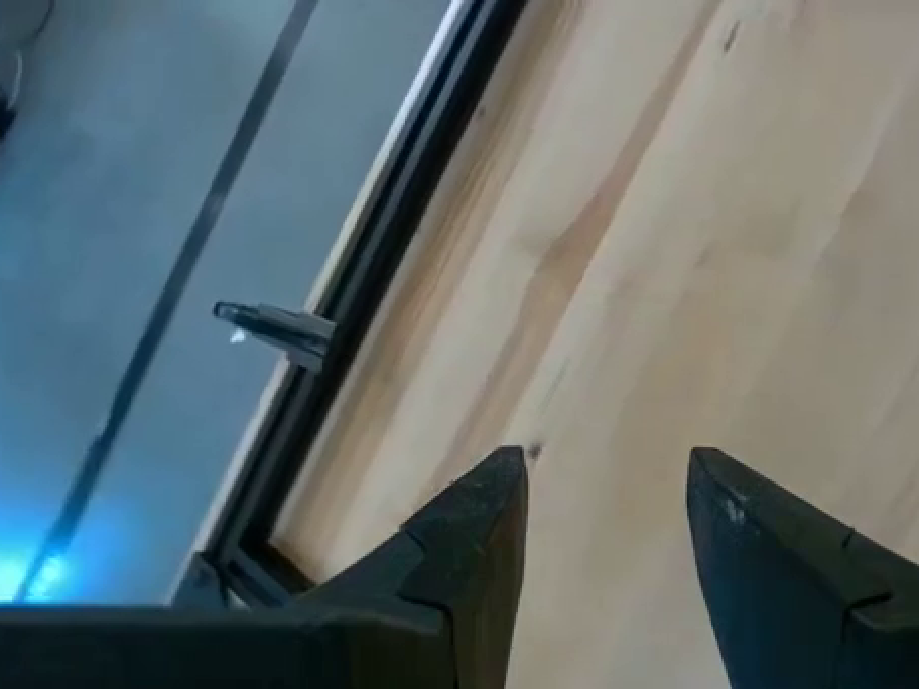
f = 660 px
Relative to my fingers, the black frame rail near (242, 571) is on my left.
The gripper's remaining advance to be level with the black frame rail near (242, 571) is 17.1 centimeters.
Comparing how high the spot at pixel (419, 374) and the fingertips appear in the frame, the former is higher.
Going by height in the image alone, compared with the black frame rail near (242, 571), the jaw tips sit higher.
